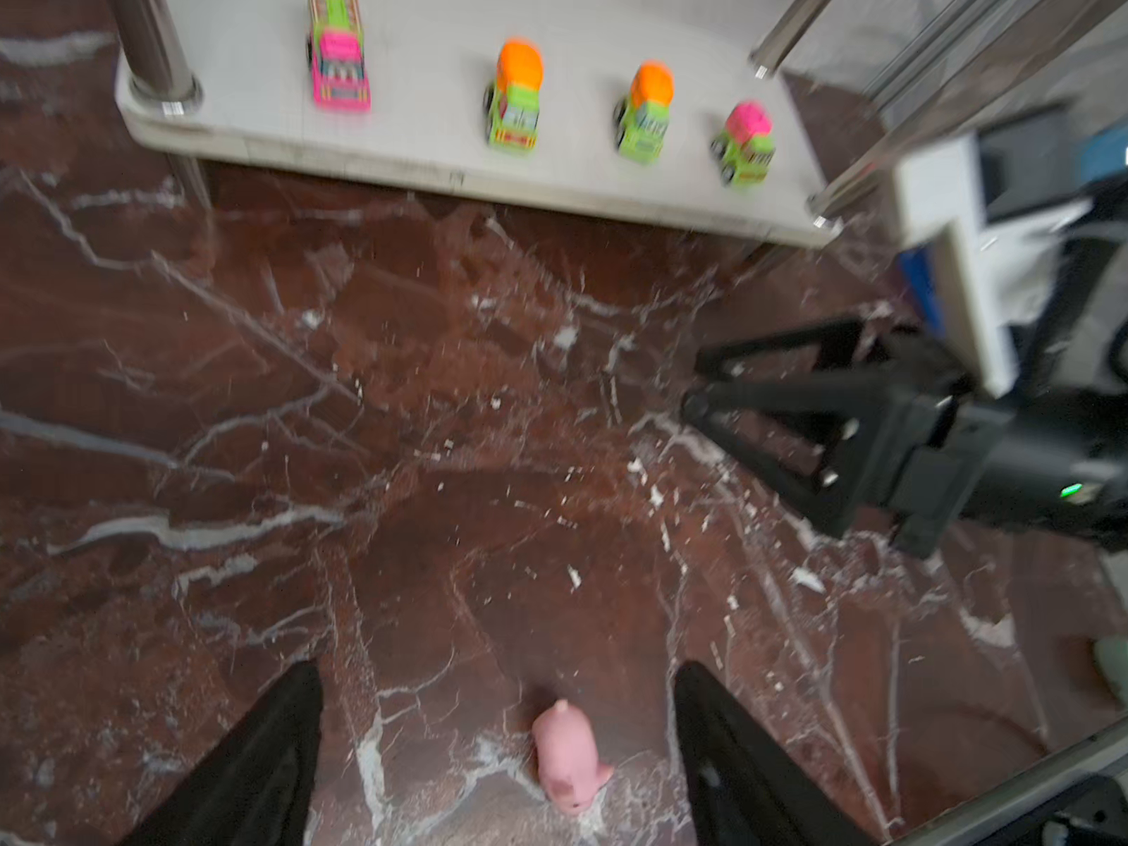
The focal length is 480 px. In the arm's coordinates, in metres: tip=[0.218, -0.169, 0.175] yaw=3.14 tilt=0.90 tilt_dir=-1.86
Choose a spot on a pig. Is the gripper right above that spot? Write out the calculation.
Pig: pixel (564, 761)
Where the gripper would land: (386, 655)
Gap right in the image ≈ 0.086 m
Gap up in the image ≈ -0.045 m
Image right, in the arm's axes = (cos(yaw), sin(yaw)) = (cos(3.14), sin(3.14)) = (-1.000, 0.002)
Image up, in the arm's axes = (-sin(yaw), cos(yaw)) = (-0.002, -1.000)
Move = gap right × image right + gap up × image up = 0.086 × (-1.000, 0.002) + (-0.045) × (-0.002, -1.000) = (-0.086, 0.045) m
New position = tip + move = (0.218, -0.169) + (-0.086, 0.045) = (0.132, -0.124) m
Length of the move = √((-0.086)² + 0.045²) = 0.097 m
Lined up (within 0.02 m)? 0.097 ≥ 0.02, so no
